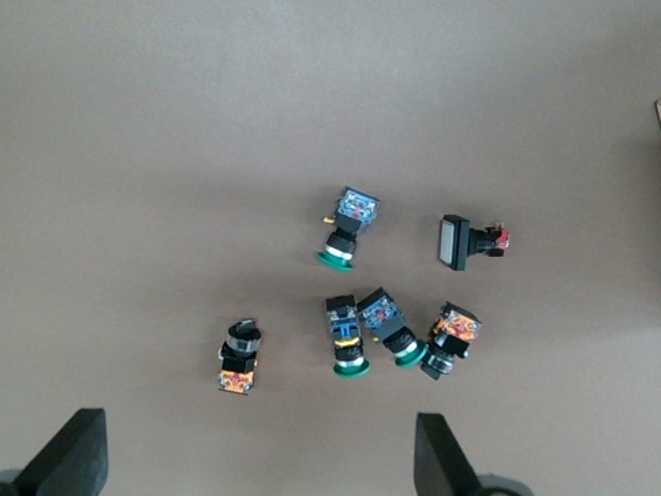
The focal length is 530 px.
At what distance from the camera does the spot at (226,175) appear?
522 millimetres
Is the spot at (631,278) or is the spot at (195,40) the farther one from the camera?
The spot at (631,278)
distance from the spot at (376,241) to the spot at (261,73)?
201 millimetres
